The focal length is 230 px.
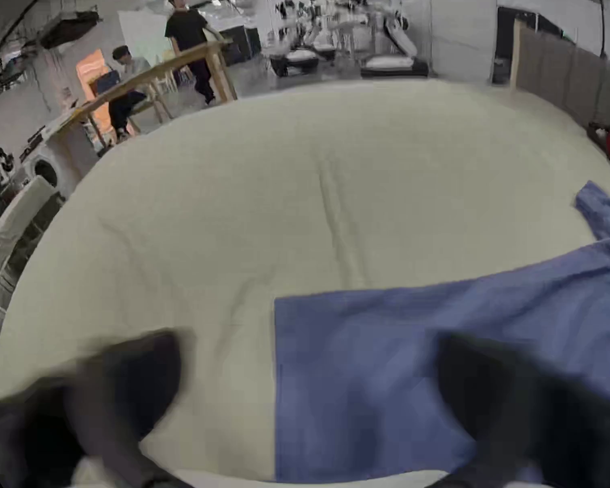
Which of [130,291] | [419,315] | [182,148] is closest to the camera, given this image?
[419,315]

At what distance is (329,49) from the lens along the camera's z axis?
3.192 metres

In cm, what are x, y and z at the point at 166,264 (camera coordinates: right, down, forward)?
(-15.8, 2.7, 23.2)

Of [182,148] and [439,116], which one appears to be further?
[182,148]

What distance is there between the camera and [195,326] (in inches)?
7.15

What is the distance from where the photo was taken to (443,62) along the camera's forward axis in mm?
1879

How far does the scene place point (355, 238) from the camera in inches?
8.48

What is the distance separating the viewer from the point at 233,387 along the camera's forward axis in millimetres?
147

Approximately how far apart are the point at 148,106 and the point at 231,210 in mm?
2787

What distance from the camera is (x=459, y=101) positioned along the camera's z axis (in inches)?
16.59

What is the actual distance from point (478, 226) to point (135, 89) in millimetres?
3115

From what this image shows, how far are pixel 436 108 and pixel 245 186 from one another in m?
0.443

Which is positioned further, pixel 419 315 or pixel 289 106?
pixel 289 106

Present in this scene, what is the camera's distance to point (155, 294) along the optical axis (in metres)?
0.209

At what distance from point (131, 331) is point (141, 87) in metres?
2.948

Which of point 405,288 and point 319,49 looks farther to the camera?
point 319,49

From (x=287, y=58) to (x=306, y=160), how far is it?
3318 millimetres

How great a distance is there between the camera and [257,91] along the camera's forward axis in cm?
242.1

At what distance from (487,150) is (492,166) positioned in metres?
0.050

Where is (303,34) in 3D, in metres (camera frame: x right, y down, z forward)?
(-0.039, -3.885, 3.061)

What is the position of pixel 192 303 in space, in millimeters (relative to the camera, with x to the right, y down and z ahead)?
(-105, 58, 196)

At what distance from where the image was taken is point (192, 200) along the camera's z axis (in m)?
0.301

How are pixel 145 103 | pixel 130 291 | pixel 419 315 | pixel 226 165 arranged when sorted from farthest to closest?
pixel 145 103, pixel 226 165, pixel 130 291, pixel 419 315
